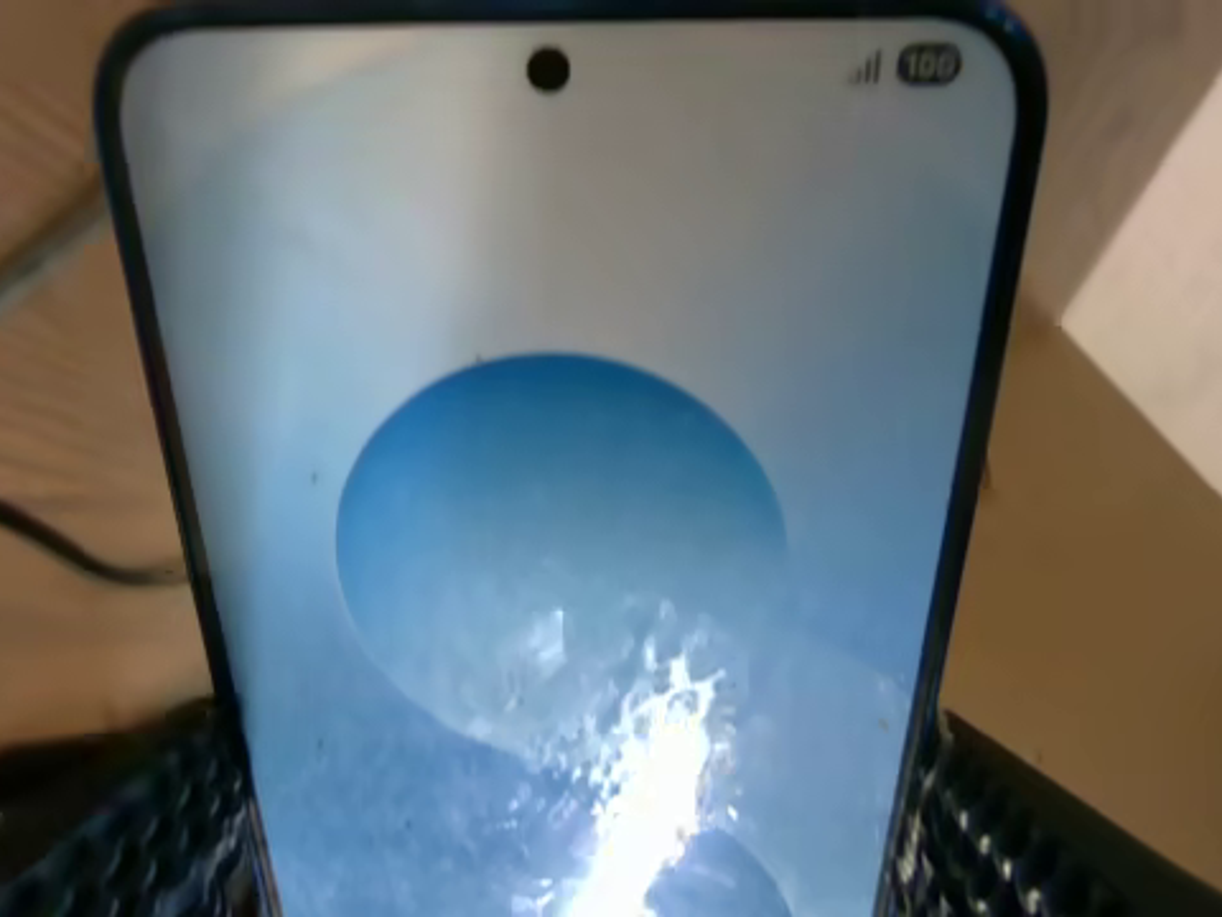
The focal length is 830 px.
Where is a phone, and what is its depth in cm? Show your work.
Pixel: (568, 255)
Opposite edges: (169, 459), (981, 459)
Apparent size = 981 − 169 = 812 px
Real size ≈ 7.9 cm
Depth = focal length × real size / apparent size = 830 × 7.9 / 812 = 8.1 cm
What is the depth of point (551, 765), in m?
0.093
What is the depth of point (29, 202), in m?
0.169
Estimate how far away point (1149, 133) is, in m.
0.503
